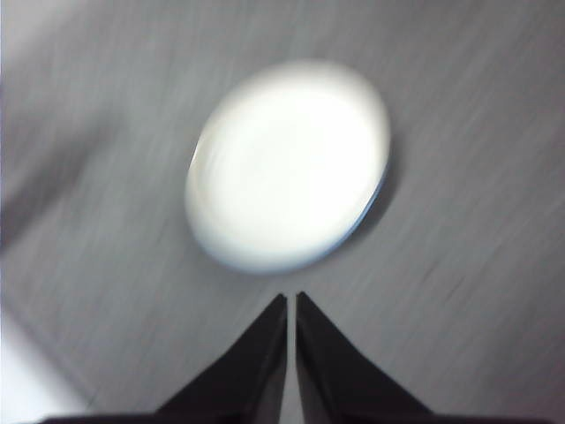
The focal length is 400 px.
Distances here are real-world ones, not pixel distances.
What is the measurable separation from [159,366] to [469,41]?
500 mm

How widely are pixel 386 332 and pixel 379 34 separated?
391 mm

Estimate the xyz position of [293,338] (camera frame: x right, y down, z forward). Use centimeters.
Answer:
(0.3, 11.2, 34.8)

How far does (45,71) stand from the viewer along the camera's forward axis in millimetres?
650

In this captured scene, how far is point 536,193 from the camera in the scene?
367mm

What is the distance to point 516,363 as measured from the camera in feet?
0.99

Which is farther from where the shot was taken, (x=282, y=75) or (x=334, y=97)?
(x=282, y=75)

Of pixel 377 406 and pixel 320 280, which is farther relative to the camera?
pixel 320 280

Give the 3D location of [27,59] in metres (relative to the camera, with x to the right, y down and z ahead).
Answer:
(-0.447, -0.259, 0.680)

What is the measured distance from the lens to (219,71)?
556mm

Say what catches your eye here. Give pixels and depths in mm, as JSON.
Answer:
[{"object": "white plate", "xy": [288, 163], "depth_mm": 440}]

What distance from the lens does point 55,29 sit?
708 millimetres

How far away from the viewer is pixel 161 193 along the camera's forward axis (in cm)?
46.6

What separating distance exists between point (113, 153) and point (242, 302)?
0.28 meters

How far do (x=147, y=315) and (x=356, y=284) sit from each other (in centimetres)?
20.4

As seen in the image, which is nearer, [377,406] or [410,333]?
[377,406]

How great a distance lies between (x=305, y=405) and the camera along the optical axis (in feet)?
0.34

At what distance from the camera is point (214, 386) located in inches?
2.91
